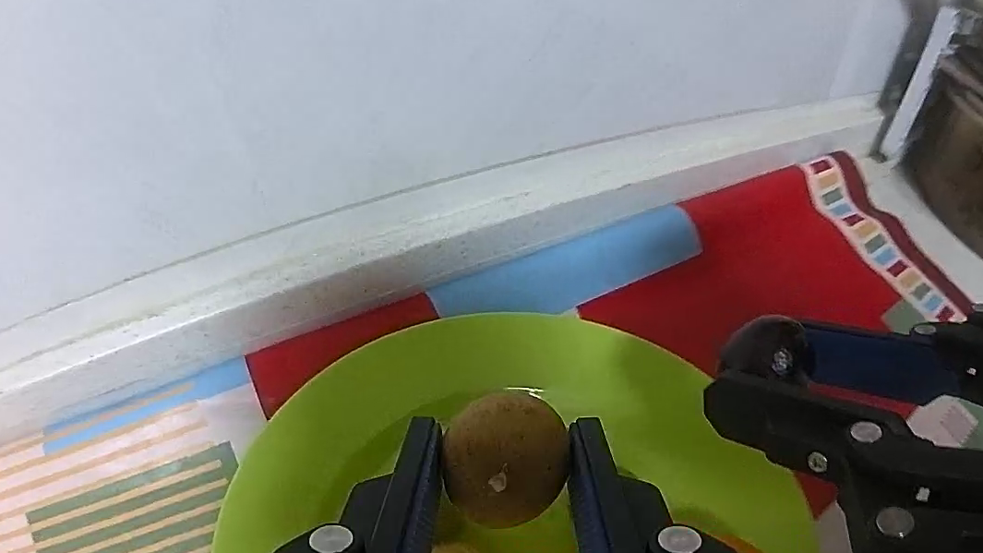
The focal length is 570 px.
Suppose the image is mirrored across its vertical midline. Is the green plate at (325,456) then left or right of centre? right
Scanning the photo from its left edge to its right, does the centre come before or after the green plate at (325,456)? after
